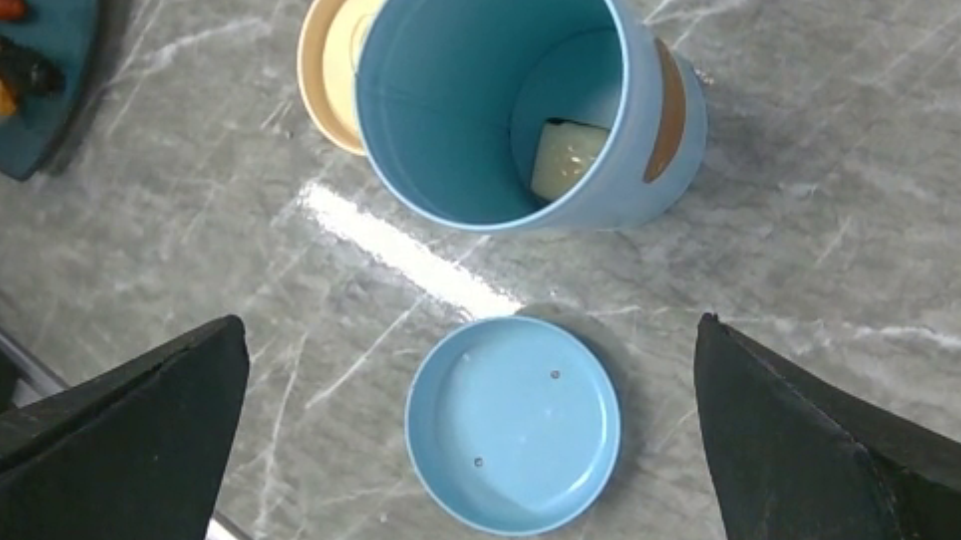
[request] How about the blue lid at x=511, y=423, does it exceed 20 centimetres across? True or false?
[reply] False.
